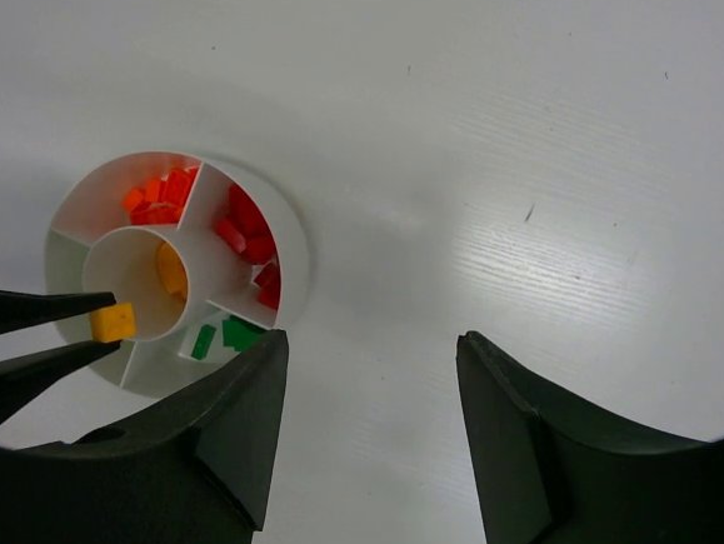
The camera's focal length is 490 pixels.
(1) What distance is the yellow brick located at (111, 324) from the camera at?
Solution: around 23.3 cm
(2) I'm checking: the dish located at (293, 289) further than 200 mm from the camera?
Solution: yes
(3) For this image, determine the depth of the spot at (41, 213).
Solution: around 39.5 cm
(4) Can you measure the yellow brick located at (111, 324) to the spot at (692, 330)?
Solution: around 36.8 cm
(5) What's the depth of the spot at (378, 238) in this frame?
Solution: around 36.2 cm
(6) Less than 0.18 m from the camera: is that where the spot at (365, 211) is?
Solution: no
